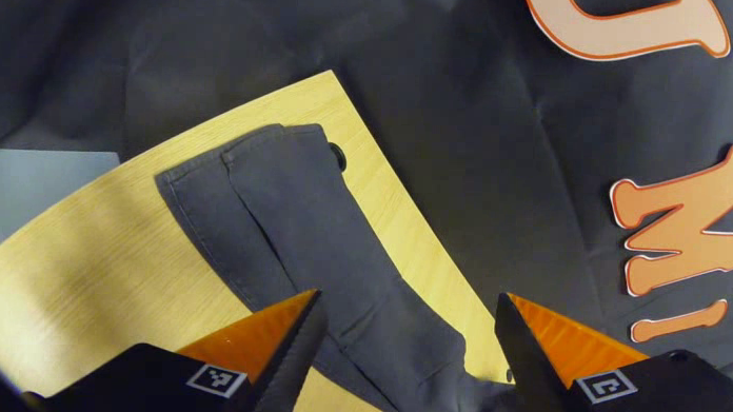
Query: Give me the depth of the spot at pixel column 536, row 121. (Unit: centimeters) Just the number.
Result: 51.0
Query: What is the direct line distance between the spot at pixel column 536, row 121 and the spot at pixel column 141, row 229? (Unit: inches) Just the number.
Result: 23.5
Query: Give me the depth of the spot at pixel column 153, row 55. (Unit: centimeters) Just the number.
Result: 57.3
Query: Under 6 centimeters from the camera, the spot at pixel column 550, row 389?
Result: no
